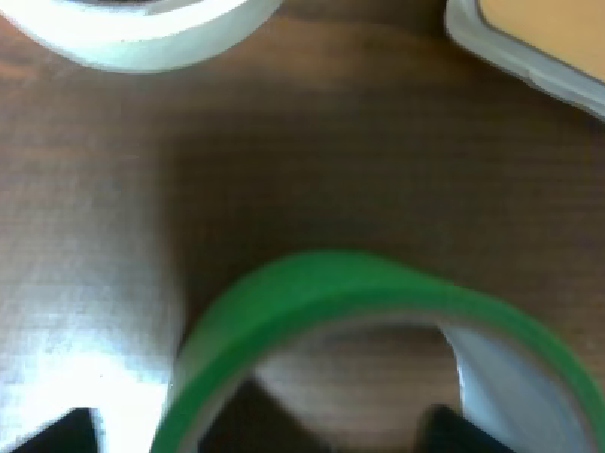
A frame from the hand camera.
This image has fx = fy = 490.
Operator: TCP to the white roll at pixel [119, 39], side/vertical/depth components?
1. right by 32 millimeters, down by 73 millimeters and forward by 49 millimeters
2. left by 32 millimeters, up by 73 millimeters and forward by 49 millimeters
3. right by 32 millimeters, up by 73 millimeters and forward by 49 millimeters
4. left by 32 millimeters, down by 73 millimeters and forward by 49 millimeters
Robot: 2. left by 32 millimeters, up by 73 millimeters and forward by 49 millimeters
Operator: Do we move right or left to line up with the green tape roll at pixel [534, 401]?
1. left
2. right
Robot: 2. right
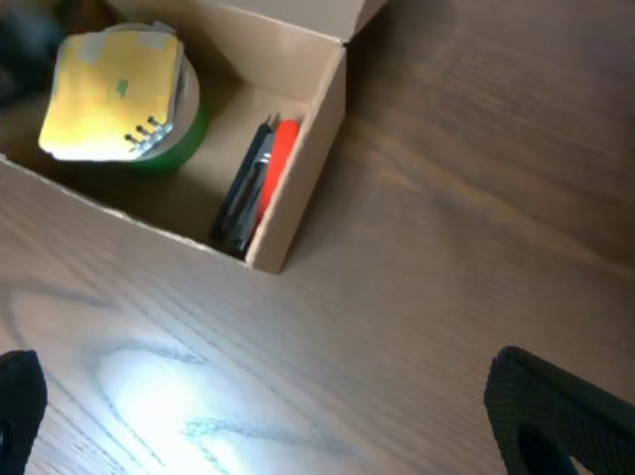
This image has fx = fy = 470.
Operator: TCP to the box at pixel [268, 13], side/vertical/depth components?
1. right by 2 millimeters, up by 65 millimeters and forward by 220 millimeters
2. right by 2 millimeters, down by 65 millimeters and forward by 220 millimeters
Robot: 1. right by 2 millimeters, up by 65 millimeters and forward by 220 millimeters
